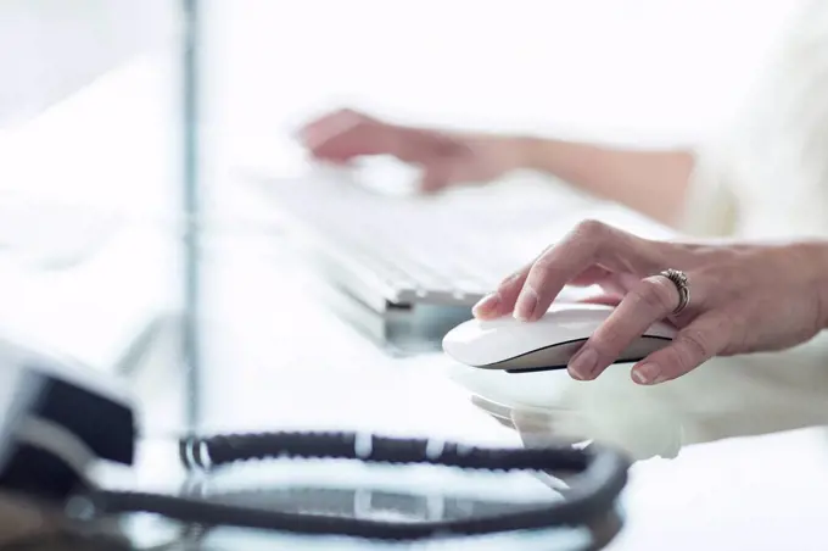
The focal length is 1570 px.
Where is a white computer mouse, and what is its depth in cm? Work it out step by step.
Location: (541, 340)
Endpoints: (443, 345), (675, 330)
Size in the image = sqrt((675 - 443)^2 + (345 - 330)^2) = 232 px
Physical size: about 10.8 cm
Depth = focal length * physical size / size in the image = 1570 * 10.8 / 232 = 73.1 cm
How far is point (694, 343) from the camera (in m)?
0.742
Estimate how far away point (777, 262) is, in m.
0.806
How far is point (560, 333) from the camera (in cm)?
72.8
